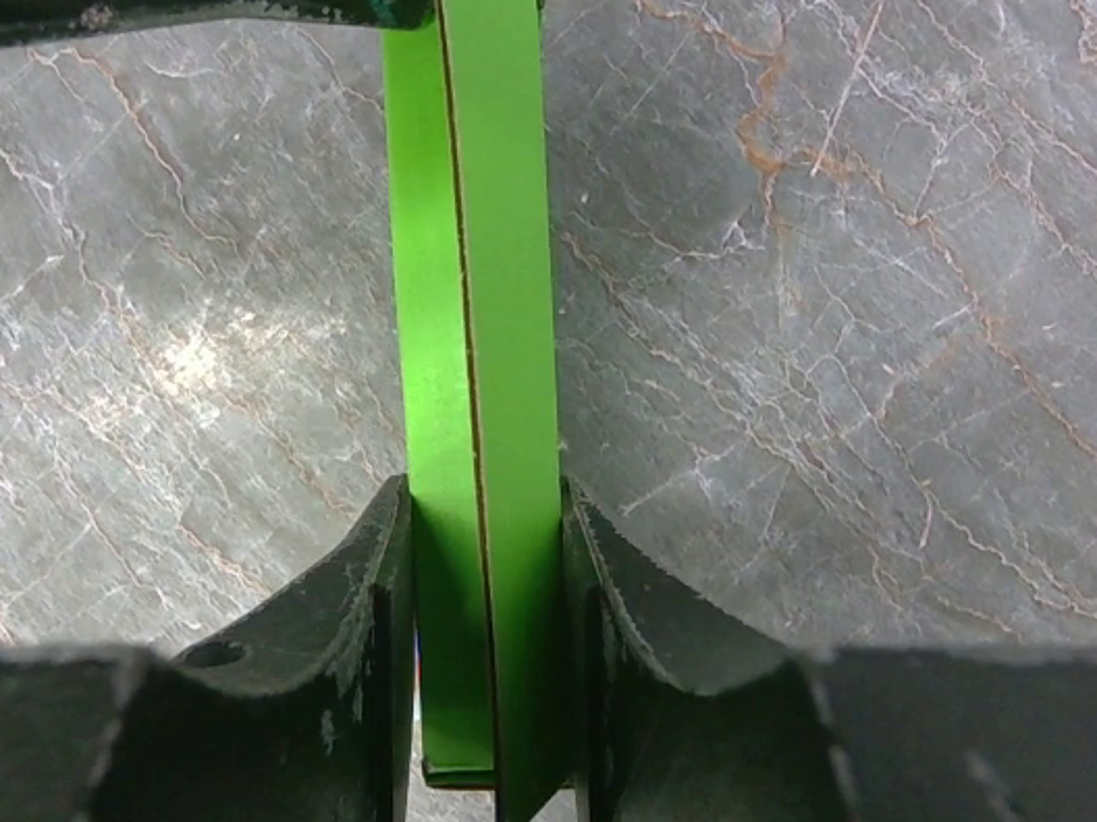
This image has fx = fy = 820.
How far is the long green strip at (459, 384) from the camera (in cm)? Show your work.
Actual size ≈ 2.4 cm
Endpoints: (403, 387), (553, 380)
Size in pixels = √((553 − 403)² + (387 − 380)²) = 150 px
Depth = focal length × actual size ÷ size in pixels = 820 × 2.4 ÷ 150 = 13.1 cm
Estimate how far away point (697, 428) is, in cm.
20.4
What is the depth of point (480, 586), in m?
0.126
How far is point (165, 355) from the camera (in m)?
0.213
